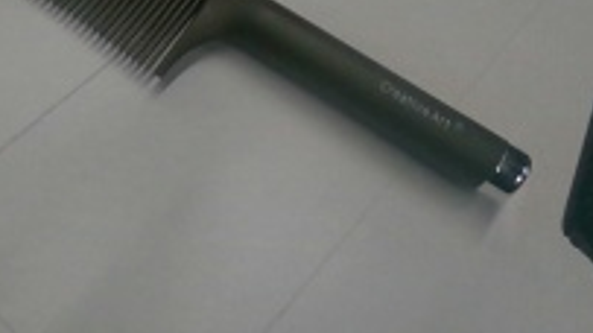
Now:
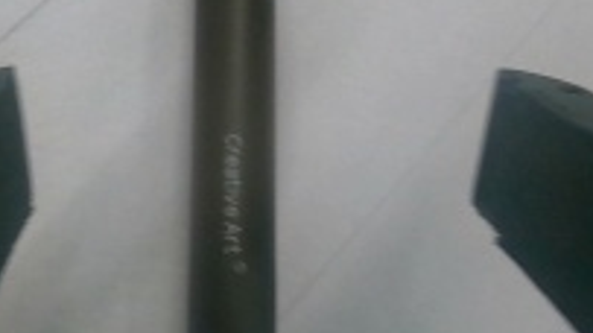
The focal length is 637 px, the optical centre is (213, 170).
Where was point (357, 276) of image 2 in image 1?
[366, 250]
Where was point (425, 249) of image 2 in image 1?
[414, 232]
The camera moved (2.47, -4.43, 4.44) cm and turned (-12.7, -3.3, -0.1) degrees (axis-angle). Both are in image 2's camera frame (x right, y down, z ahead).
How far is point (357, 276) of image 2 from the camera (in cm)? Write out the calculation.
Match in image 1: (366, 250)
Lens distortion: small
Without the rotation = (366, 250) rotated by (12.7, 3.3, 0.1) degrees = (405, 109)
Parallax in y = 109 − 276 = -167 px
Pixels from centre = 109 − 170 = -61 px
Depth = (focal length × move down − pixels from centre × move ahead) ÷ parallax = (637 × (-4.43) − (-61) × 4.44) ÷ (-167) = (-2821.91 − (-270.84)) ÷ (-167) = -2551.07 ÷ (-167) = 15.3 cm
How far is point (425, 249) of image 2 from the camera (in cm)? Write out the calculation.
Match in image 1: (414, 232)
Lens distortion: small
Without the rotation = (414, 232) rotated by (12.7, 3.3, 0.1) degrees = (456, 90)
Parallax in y = 90 − 249 = -159 px
Pixels from centre = 90 − 170 = -80 px
Depth = (focal length × move down − pixels from centre × move ahead) ÷ parallax = (637 × (-4.43) − (-80) × 4.44) ÷ (-159) = (-2821.91 − (-355.2)) ÷ (-159) = -2466.71 ÷ (-159) = 15.5 cm
